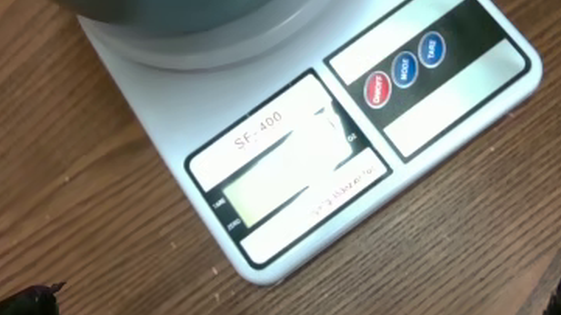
The depth of the point at (x=540, y=289) is 19.0 cm.
The point at (x=181, y=216) is at a depth of 22.9 cm.
Looking through the camera, the point at (x=117, y=191) is about 23.9 cm away.
